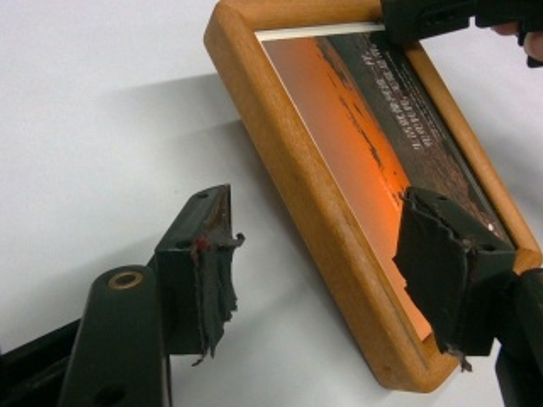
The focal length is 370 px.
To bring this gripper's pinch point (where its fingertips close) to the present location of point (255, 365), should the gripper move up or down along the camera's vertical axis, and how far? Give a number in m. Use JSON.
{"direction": "down", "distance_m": 0.052}

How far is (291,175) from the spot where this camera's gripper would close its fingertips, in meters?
0.03

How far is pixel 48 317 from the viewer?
0.404 feet

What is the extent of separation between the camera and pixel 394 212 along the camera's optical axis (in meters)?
0.15

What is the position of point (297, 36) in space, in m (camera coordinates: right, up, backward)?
(0.012, 0.076, -0.166)

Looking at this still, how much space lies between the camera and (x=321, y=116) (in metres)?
0.15

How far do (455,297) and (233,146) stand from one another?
0.454 ft

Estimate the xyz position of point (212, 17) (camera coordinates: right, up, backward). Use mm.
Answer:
(-23, 75, -149)

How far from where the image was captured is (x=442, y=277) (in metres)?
0.08

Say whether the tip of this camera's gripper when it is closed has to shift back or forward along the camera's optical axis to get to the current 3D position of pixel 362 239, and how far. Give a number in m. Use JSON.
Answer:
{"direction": "forward", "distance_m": 0.022}

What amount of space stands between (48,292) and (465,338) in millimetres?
128

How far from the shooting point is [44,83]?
0.578ft

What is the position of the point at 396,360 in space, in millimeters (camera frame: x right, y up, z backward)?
(44, -56, -129)

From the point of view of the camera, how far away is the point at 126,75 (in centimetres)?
19.6

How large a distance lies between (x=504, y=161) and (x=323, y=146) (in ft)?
0.62

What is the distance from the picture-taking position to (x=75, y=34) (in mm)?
201

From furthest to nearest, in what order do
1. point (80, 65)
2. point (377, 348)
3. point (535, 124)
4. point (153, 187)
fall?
1. point (535, 124)
2. point (80, 65)
3. point (153, 187)
4. point (377, 348)

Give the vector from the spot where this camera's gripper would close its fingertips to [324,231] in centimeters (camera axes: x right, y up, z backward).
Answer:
(0.7, -0.3, -2.4)

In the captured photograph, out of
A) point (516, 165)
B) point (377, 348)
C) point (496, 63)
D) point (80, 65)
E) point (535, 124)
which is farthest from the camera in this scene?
point (496, 63)

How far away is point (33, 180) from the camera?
0.15 m

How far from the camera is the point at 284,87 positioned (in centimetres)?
15.1

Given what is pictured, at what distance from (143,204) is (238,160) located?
0.172 ft

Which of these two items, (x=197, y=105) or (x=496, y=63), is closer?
(x=197, y=105)

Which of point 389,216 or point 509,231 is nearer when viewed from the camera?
point 389,216

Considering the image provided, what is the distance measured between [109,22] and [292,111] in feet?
0.47

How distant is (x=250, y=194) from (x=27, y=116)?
0.10 meters
